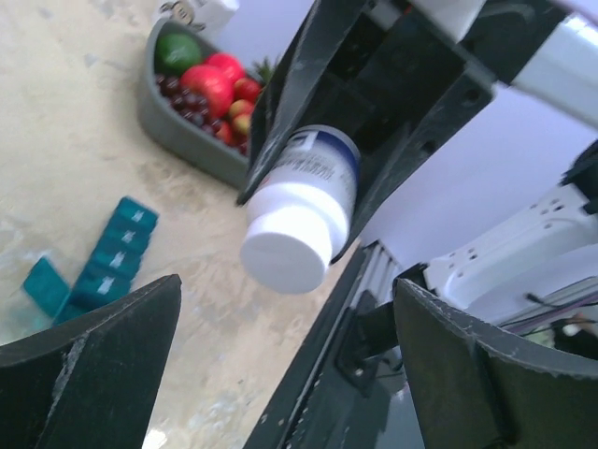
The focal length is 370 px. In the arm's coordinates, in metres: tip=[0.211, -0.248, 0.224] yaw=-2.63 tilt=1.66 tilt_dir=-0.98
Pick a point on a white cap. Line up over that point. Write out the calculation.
White cap: pixel (285, 248)
Going straight down, the gripper lands at: (84, 433)
Offset right in the image ≈ -0.008 m (as if seen from straight overhead; perspective puts the point's pixel right of the landing spot)
Offset up in the image ≈ 0.011 m
Image right, in the arm's axes = (cos(yaw), sin(yaw)) = (cos(-2.63), sin(-2.63)) = (-0.872, -0.490)
Image up, in the arm's axes = (-sin(yaw), cos(yaw)) = (0.490, -0.872)
Move = offset right · image right + offset up · image up = -0.008 · (-0.872, -0.490) + 0.011 · (0.490, -0.872) = (0.012, -0.006) m
Goal = tip + move = (0.211, -0.248) + (0.012, -0.006) = (0.223, -0.254) m
Distance to move = √(0.012² + (-0.006)²) = 0.013 m
Already lined up (within 0.02 m)? 0.013 < 0.02, so yes
